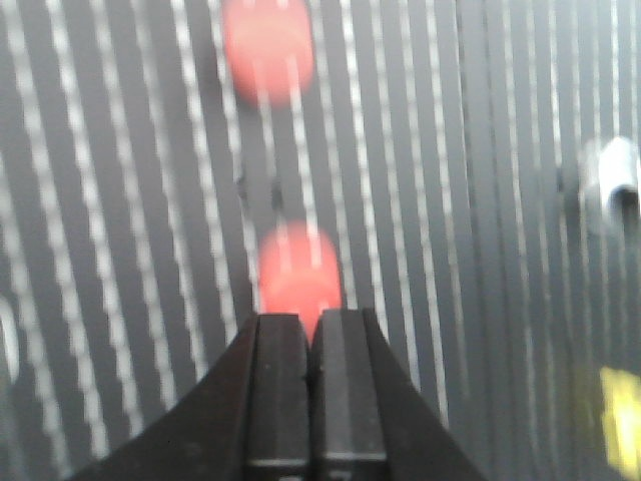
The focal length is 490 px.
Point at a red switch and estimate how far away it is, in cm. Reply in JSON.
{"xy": [267, 32], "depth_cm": 20.4}
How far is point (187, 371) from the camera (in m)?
0.23
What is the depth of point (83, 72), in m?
0.20
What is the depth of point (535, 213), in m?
0.29
